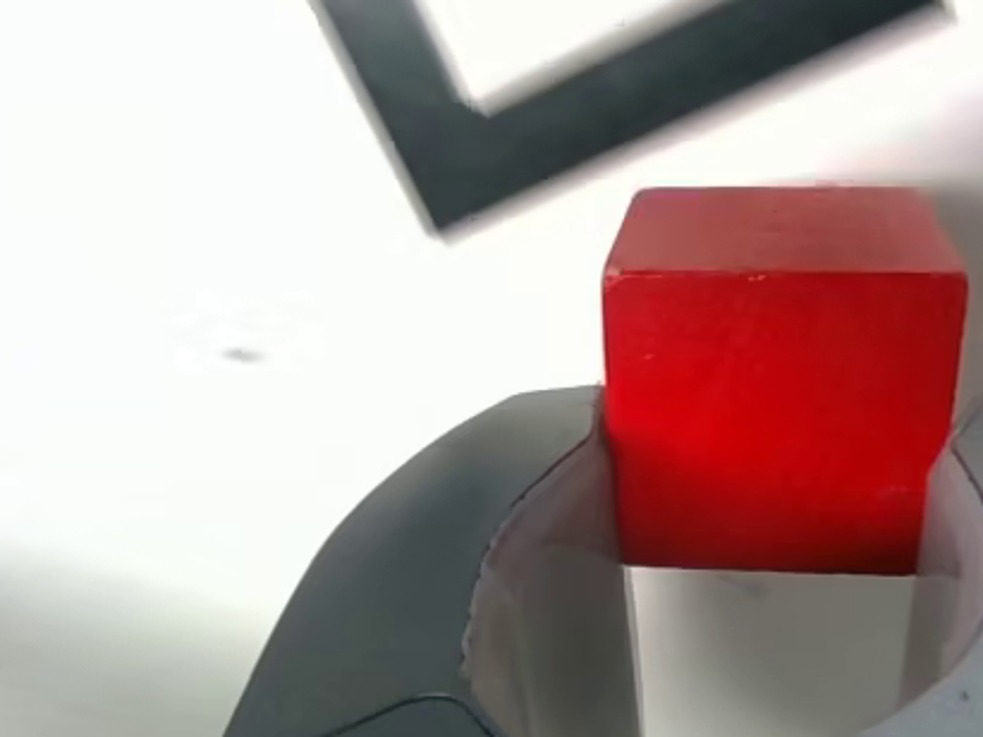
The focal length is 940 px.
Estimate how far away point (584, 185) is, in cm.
17.0
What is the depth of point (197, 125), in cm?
17.8
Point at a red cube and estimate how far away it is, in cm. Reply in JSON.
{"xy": [780, 319], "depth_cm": 9.9}
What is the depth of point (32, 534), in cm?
23.7
